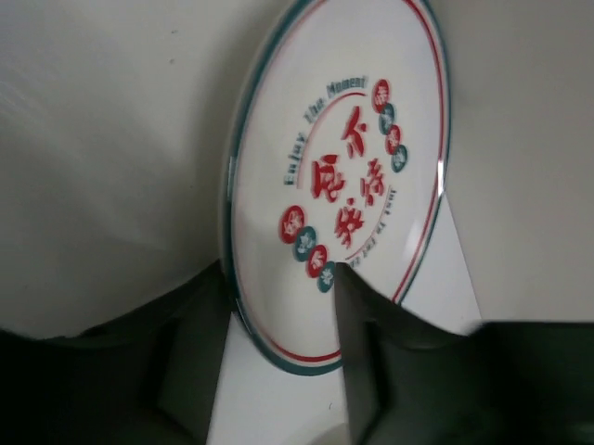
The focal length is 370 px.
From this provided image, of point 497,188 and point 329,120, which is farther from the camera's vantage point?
point 497,188

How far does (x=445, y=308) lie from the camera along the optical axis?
0.411m

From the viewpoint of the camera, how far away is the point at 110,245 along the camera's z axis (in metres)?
0.116

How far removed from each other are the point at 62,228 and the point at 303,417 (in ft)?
0.625

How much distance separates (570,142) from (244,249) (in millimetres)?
211

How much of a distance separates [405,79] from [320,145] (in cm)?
7.0

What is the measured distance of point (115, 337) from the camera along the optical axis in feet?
0.224

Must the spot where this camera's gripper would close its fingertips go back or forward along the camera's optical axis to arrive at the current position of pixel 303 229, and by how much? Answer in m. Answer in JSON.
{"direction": "forward", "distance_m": 0.021}

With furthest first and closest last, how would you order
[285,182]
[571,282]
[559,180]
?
[571,282], [559,180], [285,182]

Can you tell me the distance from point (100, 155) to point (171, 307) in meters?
0.051

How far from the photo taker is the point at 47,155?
0.319 ft

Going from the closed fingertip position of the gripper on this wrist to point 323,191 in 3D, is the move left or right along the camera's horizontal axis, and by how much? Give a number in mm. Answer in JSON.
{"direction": "right", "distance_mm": 19}

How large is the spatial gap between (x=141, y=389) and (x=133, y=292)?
0.225ft

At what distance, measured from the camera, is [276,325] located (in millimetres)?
173

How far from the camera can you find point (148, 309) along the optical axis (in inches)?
3.57

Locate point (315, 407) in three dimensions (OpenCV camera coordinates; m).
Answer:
(0.012, 0.120, 0.239)

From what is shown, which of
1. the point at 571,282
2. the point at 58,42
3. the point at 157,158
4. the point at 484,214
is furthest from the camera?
the point at 571,282

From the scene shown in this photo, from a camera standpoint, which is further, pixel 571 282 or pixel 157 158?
pixel 571 282

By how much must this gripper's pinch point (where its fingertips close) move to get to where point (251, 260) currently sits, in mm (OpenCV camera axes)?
(-12, -2, 1)

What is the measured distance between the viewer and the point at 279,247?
16.1 centimetres

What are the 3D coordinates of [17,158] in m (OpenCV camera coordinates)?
(-0.072, -0.017, 0.092)

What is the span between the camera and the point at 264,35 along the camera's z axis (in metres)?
0.136

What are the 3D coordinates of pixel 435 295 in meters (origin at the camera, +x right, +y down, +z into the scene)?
(0.143, 0.072, 0.374)

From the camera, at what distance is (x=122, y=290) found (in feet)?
0.399

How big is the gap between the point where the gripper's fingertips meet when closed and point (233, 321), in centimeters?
3.7

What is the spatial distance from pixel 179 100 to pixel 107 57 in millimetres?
25
